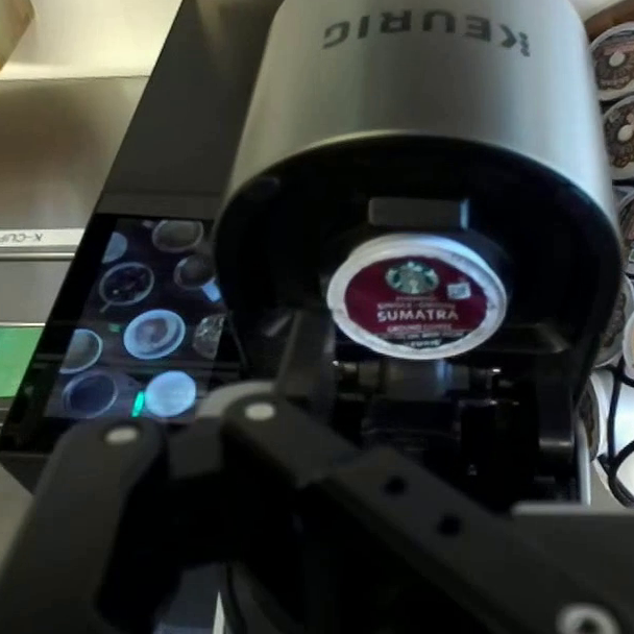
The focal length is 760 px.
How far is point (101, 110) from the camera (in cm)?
52.7
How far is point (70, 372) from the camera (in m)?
0.278
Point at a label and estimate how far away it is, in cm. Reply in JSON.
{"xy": [416, 301], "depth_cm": 21.8}
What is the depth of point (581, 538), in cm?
9.1
